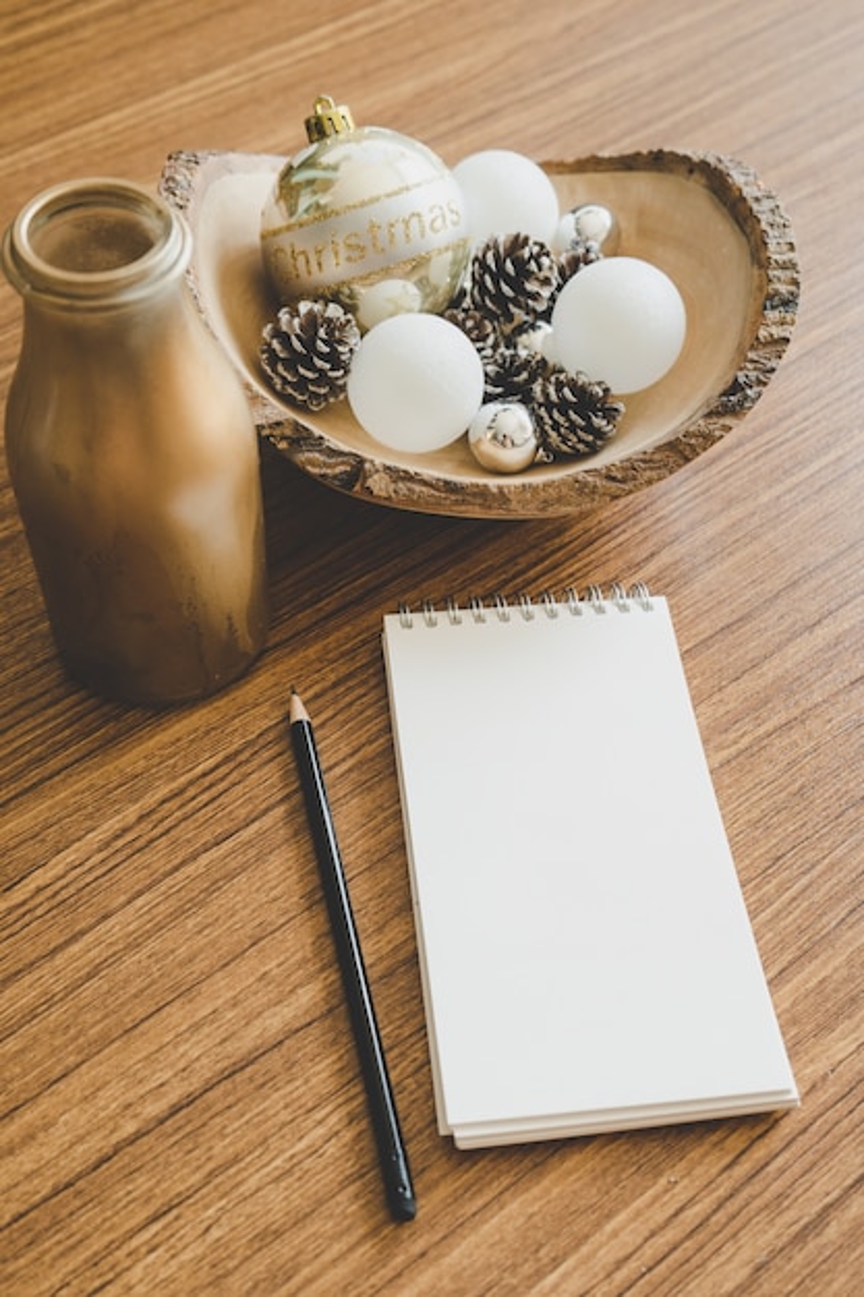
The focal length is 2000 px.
- Let's figure out how wide the white ornament ball located at <415, 382> is. (Unit: millimetres)
- Approx. 49 millimeters.
- How much distance separates the camera from the wooden bowl? (Unit: millimetres)
- Approx. 716 millimeters.
- The gold glitter ornament: how wide? (Unit: millimetres)
- Approx. 76 millimeters.
